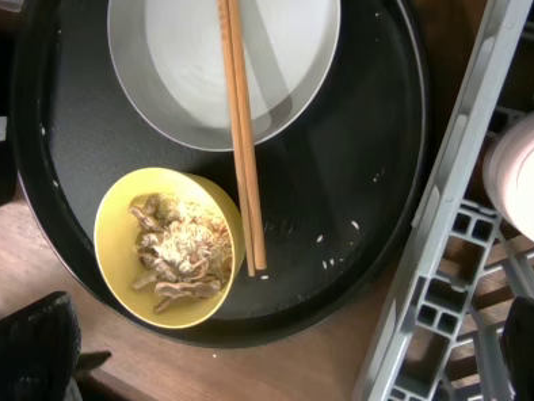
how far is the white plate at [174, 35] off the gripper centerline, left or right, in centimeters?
left 9

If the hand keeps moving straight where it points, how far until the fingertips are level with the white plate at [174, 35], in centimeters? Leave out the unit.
28

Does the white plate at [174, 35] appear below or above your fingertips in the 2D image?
above

